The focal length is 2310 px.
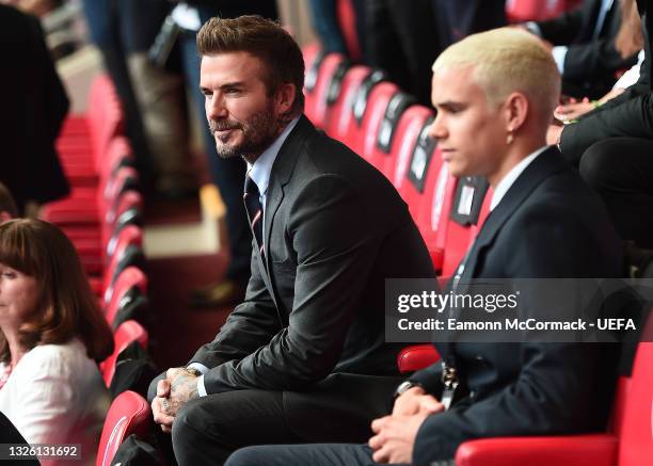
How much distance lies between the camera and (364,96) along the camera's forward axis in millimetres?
8555

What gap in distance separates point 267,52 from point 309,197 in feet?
1.28

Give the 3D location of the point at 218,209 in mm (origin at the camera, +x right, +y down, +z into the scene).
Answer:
(-521, -113, 11125)

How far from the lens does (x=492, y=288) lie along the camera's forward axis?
3.31 metres

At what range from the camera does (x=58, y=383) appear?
4.66 meters

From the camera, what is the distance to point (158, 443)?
4.27 meters

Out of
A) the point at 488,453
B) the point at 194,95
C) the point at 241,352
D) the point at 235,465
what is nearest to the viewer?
the point at 488,453

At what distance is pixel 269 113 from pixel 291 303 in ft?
1.20

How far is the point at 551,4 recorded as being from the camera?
32.9ft

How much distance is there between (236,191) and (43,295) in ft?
12.6

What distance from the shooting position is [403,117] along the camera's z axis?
7.05 metres

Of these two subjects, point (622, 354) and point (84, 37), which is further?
point (84, 37)

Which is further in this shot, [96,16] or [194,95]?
[96,16]

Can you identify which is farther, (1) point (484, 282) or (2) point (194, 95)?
(2) point (194, 95)

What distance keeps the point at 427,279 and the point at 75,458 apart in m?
0.88

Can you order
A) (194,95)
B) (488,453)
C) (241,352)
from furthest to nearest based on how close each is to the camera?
(194,95)
(241,352)
(488,453)

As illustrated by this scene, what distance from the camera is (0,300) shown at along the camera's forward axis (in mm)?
4777

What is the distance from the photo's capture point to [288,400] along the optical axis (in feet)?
13.6

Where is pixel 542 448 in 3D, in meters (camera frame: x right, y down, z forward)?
(0.29, 0.29, 3.14)

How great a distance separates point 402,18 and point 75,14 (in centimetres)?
810

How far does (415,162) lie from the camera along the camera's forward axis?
6488 millimetres

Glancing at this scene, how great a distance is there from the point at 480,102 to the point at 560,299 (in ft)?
1.14

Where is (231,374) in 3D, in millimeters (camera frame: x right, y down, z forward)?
(-175, 260, 4238)
